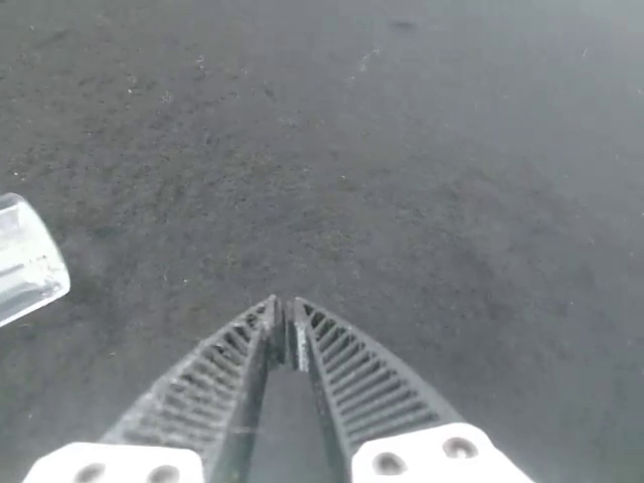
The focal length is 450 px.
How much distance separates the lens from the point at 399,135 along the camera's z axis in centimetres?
26.2

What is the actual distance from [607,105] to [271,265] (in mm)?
270

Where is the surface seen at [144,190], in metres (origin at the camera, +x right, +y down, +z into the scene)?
(-0.085, -0.023, 0.209)

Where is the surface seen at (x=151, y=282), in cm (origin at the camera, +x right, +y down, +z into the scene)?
(-7.3, 1.7, 18.7)

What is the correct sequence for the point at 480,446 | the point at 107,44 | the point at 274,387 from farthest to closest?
the point at 107,44
the point at 274,387
the point at 480,446

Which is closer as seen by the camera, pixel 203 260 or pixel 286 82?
pixel 203 260

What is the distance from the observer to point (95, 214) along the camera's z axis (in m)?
0.197

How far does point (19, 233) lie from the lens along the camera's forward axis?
0.152 meters

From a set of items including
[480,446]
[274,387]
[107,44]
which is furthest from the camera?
[107,44]

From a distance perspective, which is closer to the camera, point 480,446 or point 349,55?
point 480,446

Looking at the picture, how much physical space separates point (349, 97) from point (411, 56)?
0.205 ft

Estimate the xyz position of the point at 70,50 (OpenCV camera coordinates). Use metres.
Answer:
(-0.139, -0.103, 0.244)

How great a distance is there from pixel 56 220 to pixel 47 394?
0.073 meters

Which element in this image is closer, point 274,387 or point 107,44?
point 274,387

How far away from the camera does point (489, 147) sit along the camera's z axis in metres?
0.272

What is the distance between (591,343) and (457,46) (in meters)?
0.212

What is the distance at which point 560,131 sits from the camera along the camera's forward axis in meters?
0.292

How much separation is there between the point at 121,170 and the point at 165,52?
87mm

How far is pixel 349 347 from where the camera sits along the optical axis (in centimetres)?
10.8

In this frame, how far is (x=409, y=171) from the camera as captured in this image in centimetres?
24.9

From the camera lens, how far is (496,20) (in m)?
0.343

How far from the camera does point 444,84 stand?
293mm

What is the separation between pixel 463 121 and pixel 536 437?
17.9cm
